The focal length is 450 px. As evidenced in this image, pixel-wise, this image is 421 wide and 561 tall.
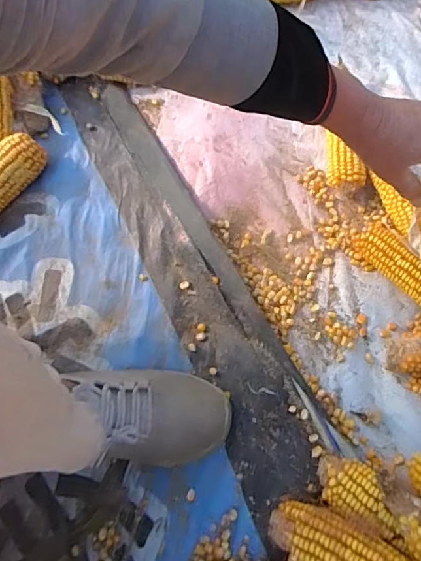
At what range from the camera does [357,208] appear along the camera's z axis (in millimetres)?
563

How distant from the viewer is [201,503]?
1.619 feet

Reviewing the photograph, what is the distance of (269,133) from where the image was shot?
620 millimetres

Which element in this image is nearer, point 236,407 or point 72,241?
point 236,407

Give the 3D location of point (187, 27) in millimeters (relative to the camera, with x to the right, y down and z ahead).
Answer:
(-10, -160, 283)

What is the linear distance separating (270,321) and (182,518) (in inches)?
8.74

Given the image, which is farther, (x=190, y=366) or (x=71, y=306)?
(x=71, y=306)

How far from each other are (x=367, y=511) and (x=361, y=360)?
6.07 inches

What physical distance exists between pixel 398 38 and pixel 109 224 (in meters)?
0.516

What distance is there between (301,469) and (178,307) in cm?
23.9

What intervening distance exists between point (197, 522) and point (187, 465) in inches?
2.17

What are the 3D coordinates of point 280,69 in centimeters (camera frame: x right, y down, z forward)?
(6.0, -17.0, 34.6)

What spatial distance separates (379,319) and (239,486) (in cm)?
23.6

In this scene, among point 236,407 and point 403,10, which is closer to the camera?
point 236,407

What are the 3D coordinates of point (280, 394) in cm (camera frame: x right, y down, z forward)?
(8.5, 12.4, 49.9)

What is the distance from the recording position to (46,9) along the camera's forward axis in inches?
9.53

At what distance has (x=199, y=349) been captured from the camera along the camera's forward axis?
559 mm

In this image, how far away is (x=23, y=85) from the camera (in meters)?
0.715

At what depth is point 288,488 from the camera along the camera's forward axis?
463mm

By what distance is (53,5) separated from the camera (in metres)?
0.244

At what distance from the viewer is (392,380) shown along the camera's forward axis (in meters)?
0.475
